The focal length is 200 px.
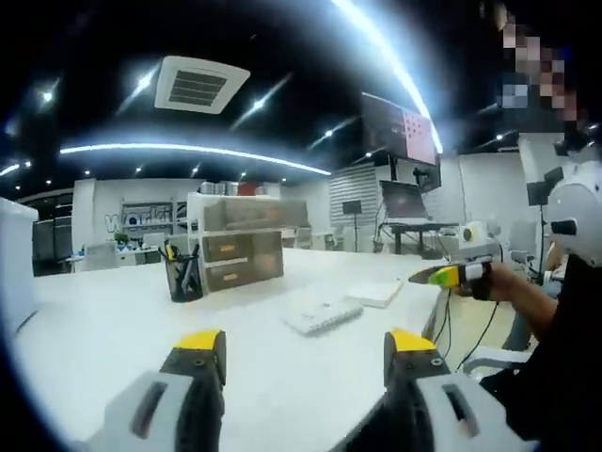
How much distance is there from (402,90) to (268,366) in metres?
3.25

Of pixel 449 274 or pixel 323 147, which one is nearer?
pixel 449 274

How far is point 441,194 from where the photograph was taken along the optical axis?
376.6 cm

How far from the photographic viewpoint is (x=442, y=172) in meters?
3.68

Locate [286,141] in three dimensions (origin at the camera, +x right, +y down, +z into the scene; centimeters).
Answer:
(-38.5, -200.4, 373.1)

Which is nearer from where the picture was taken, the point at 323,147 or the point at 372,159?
the point at 323,147

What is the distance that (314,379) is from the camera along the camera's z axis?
0.15 m

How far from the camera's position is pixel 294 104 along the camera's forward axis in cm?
253.2

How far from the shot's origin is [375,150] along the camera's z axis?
849 mm

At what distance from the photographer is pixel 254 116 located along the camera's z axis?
2699 millimetres

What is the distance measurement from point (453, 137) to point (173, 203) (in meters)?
6.80

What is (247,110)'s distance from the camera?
8.267ft

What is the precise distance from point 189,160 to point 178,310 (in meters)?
4.76

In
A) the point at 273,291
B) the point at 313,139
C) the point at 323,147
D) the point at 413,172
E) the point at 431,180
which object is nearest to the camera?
the point at 273,291

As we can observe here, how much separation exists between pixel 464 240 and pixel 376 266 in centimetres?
38.9

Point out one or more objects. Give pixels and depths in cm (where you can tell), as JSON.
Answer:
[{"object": "big white desk", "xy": [113, 330]}, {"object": "black pen cup", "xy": [182, 273], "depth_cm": 37.1}, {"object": "white notebook", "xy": [323, 314], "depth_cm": 28.2}]

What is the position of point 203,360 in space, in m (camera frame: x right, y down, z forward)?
(-0.042, 0.050, 0.063)

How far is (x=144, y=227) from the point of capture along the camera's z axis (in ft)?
12.03
